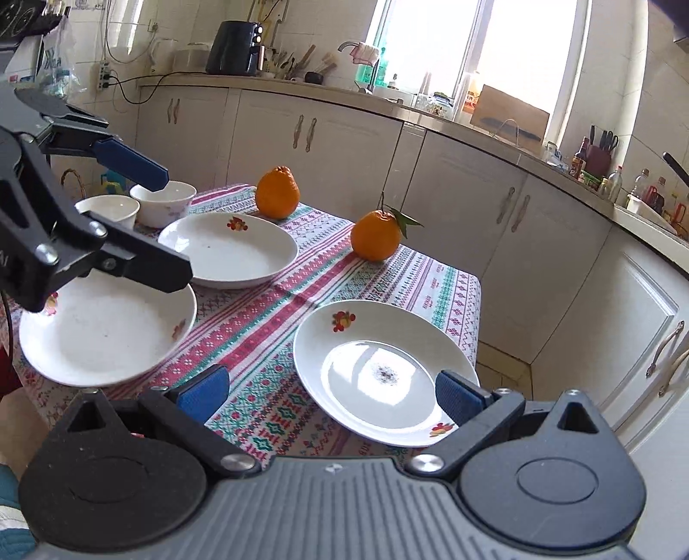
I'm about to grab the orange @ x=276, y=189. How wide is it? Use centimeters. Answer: 8.0
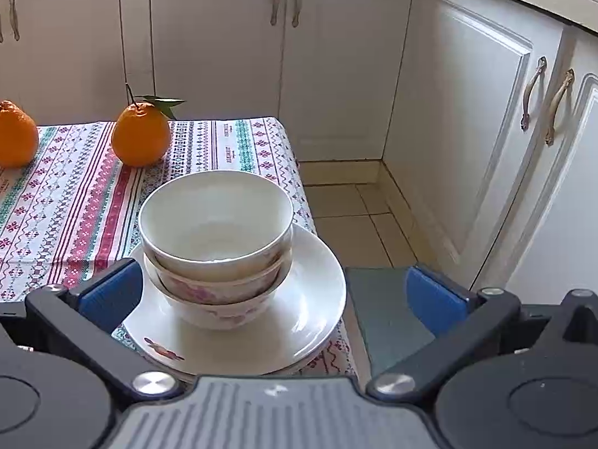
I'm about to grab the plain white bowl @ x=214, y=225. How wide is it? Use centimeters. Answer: 10.5
